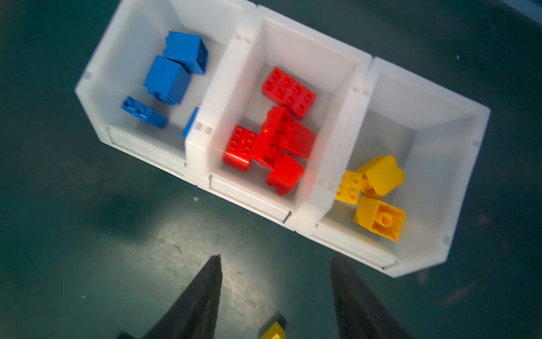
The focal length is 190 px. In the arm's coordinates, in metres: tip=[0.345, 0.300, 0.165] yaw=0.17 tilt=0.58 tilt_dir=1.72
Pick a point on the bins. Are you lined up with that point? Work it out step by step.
Bins: at (249, 200)
Where the gripper would land: (267, 220)
Offset right in the image ≈ -0.021 m
Offset up in the image ≈ 0.021 m
Image right, in the arm's axes = (cos(yaw), sin(yaw)) = (cos(0.17), sin(0.17)) = (0.986, 0.169)
Image up, in the arm's axes = (-sin(yaw), cos(yaw)) = (-0.169, 0.986)
Move = offset right · image right + offset up · image up = -0.021 · (0.986, 0.169) + 0.021 · (-0.169, 0.986) = (-0.024, 0.017) m
Target = tip + move = (0.345, 0.300) + (-0.024, 0.017) = (0.321, 0.317) m
Distance to move = √((-0.024)² + 0.017²) = 0.029 m
Lined up (within 0.02 m)? 0.029 ≥ 0.02, so no
